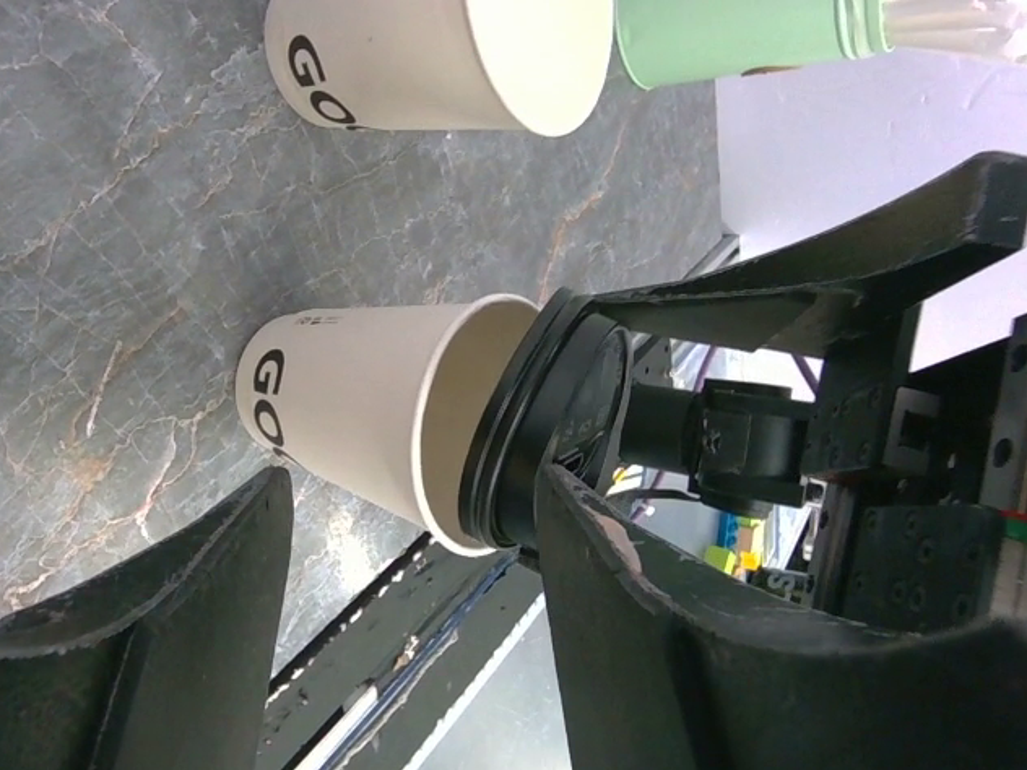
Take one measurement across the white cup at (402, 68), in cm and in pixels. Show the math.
Physical size ≈ 12.7 cm
Edges: (272, 68), (606, 68)
Size in the image = 606 − 272 = 334 px
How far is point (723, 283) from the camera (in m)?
0.20
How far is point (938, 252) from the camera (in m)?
0.15
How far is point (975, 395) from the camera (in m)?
0.17
